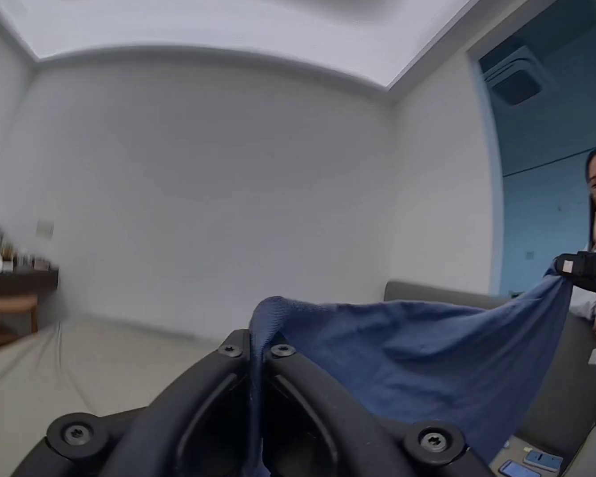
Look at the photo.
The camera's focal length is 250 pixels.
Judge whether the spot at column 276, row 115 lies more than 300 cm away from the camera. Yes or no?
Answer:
no
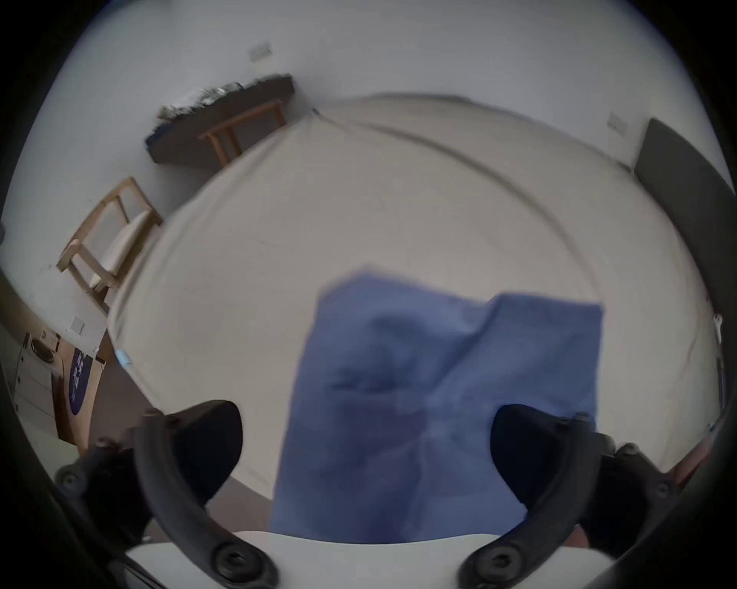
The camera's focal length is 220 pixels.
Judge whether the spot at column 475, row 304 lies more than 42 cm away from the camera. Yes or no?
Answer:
no
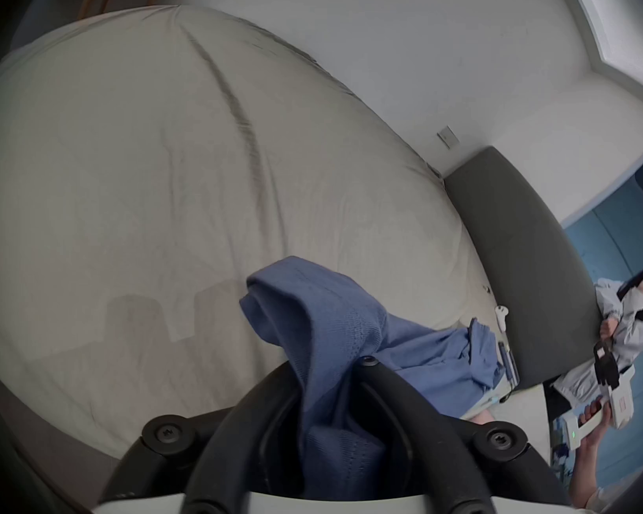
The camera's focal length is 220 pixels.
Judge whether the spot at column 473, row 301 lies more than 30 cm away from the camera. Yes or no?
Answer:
yes
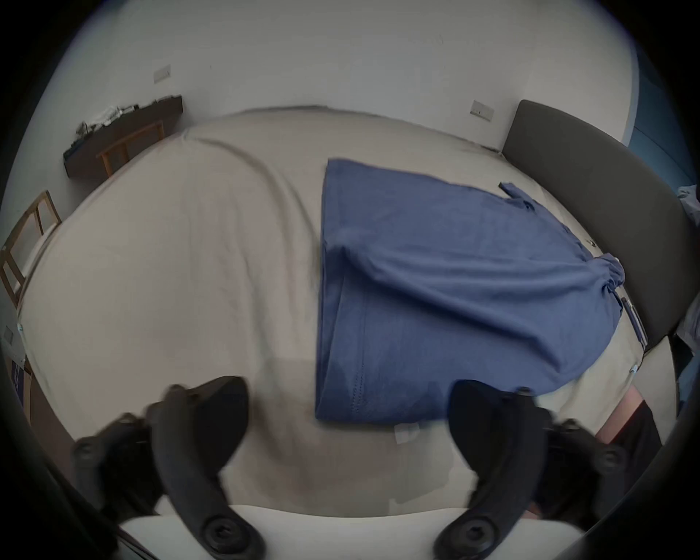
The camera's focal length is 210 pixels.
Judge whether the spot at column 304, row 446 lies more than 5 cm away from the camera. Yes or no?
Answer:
yes
